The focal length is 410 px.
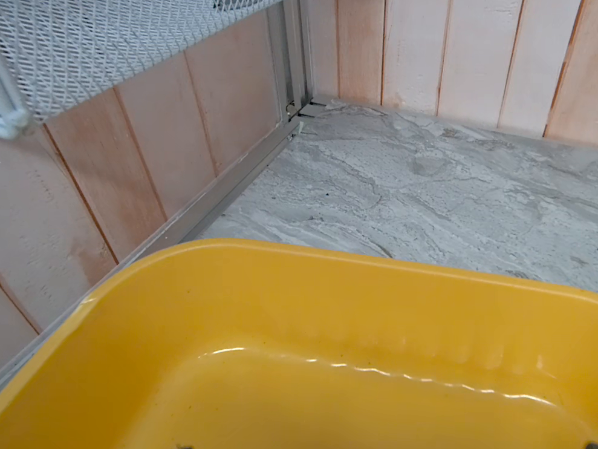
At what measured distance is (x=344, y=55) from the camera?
0.445 metres

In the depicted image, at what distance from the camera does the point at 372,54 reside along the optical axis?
428mm

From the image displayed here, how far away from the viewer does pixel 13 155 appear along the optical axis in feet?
0.923

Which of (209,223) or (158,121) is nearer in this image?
(209,223)

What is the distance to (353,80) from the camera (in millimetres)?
455

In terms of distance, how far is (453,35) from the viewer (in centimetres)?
37.4

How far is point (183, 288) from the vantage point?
209 mm

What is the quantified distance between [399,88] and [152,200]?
26.4 centimetres

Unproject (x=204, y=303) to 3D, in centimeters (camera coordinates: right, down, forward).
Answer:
(-4.4, 3.7, 21.7)

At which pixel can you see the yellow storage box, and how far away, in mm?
(444, 293), 175 mm

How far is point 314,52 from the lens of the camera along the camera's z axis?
0.464 metres

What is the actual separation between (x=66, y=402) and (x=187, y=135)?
24.8 centimetres

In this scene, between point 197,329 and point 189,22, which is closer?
point 189,22

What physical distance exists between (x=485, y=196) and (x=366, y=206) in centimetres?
9.6

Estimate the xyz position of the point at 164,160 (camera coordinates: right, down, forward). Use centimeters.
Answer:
(-10.6, -5.0, 37.1)

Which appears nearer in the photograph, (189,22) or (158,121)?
(189,22)

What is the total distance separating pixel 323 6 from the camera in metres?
0.426

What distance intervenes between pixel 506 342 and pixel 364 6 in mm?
344
